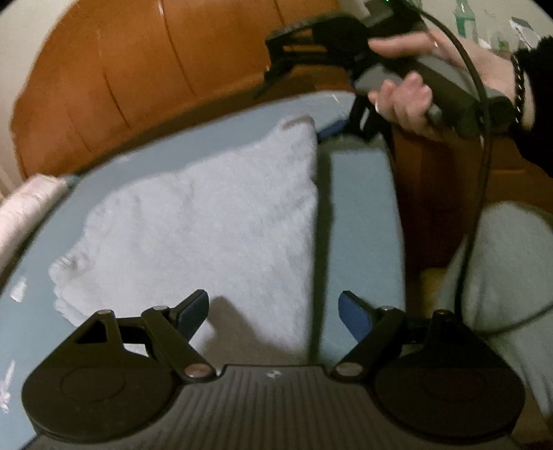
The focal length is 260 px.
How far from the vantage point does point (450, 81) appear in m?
0.107

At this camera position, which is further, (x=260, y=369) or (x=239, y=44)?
(x=239, y=44)

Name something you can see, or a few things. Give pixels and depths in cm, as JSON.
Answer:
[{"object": "blue sheet", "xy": [359, 194], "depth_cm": 23.9}]

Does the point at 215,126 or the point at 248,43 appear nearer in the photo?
the point at 248,43

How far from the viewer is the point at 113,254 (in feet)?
0.807

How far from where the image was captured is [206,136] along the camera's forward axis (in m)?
0.493

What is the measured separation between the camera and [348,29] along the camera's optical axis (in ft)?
0.496

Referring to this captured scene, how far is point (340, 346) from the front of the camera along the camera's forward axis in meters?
0.153

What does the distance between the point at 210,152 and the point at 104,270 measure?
27.0 centimetres

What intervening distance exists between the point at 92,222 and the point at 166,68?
41.6 cm

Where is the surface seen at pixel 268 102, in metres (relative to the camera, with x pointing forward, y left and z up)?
(0.503, 0.011, 0.279)

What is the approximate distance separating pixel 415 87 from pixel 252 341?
192 mm

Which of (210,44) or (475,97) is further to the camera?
(210,44)

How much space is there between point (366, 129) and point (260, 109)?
0.326 metres

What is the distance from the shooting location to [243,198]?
0.233 meters

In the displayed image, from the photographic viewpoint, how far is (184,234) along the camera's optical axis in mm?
233

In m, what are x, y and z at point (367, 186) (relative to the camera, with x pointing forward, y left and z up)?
(0.242, -0.094, 0.046)

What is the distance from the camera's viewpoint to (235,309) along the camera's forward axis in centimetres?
16.8
